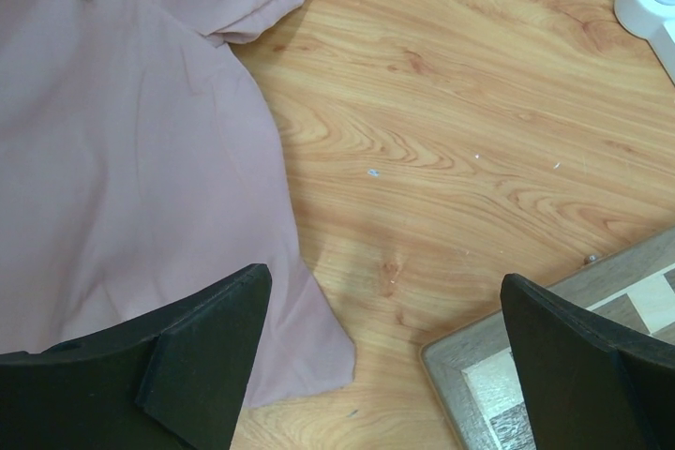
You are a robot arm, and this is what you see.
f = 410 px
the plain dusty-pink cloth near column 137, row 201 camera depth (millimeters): 228
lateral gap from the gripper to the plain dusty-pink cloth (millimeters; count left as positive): 142
